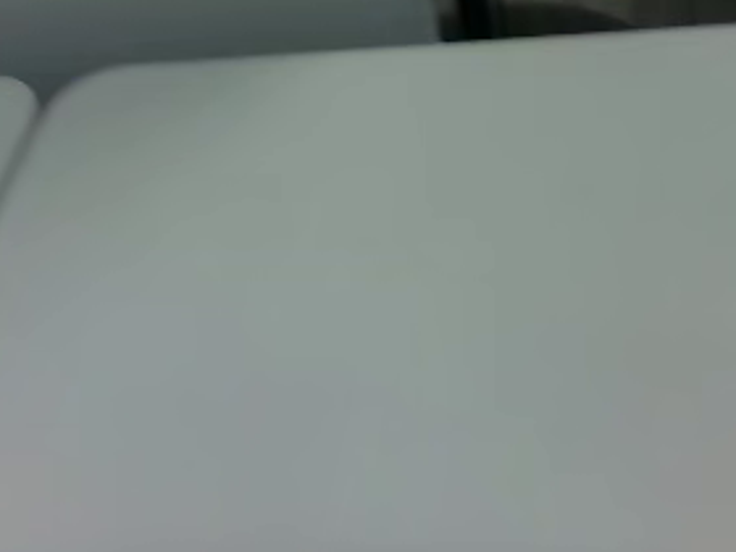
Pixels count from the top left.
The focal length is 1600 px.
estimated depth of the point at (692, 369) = 0.492 m
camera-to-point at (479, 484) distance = 0.475 m
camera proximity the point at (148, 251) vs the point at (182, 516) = the point at (182, 516)
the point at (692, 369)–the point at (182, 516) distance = 0.157 m
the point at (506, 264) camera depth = 0.542 m
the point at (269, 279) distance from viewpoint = 0.559 m
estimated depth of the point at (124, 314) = 0.560 m
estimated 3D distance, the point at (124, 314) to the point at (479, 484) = 0.151 m
